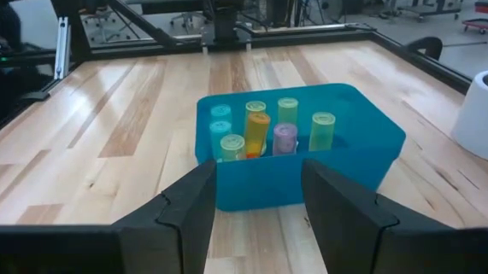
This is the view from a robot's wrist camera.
Query: How far forward, along the gripper's axis, is the small round pill bottles from the tips of the jaws in meters? Format: JSON
Result: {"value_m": 0.17}
Query: Sighting down the gripper, is the small round pill bottles within 0.036m of that line? Format: JSON
Result: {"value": false}
